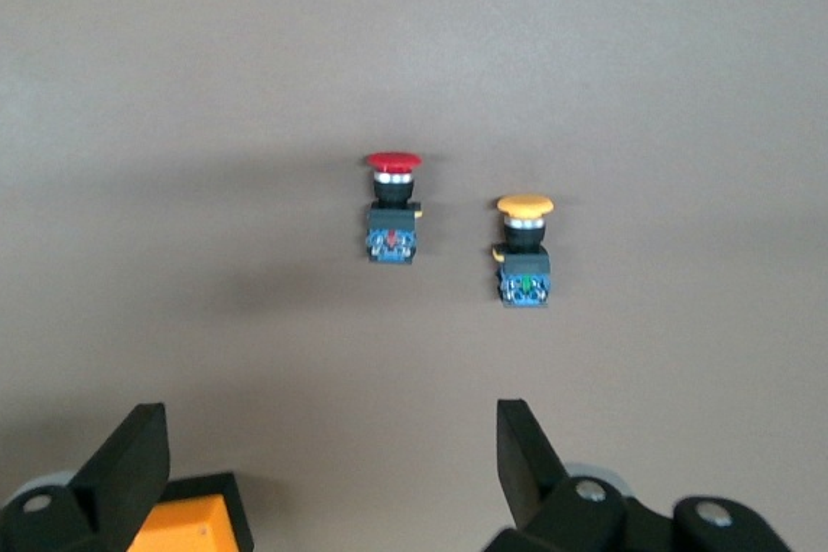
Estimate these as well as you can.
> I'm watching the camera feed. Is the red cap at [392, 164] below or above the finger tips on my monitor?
above
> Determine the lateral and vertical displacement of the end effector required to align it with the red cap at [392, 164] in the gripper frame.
2.9 centimetres to the right, 6.3 centimetres up
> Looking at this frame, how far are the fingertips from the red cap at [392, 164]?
24.3 centimetres
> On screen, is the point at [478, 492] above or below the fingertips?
below
